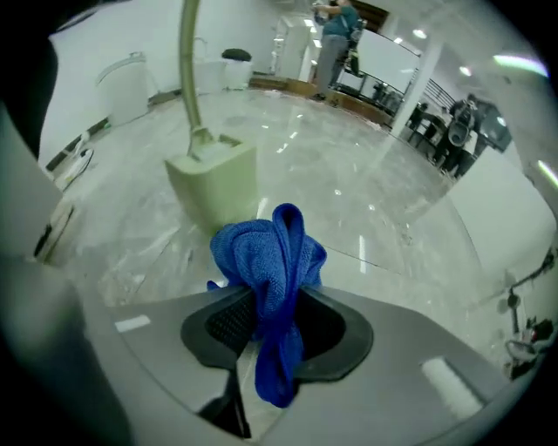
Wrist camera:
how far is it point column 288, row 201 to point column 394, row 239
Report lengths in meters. approximately 0.23 m
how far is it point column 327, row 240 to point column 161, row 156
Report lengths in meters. approximately 0.45 m
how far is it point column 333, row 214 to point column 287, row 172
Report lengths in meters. approximately 0.14 m
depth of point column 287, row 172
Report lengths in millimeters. approximately 284 mm
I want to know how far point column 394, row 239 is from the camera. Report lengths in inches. approximately 8 in
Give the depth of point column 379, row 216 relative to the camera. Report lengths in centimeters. approximately 25 cm
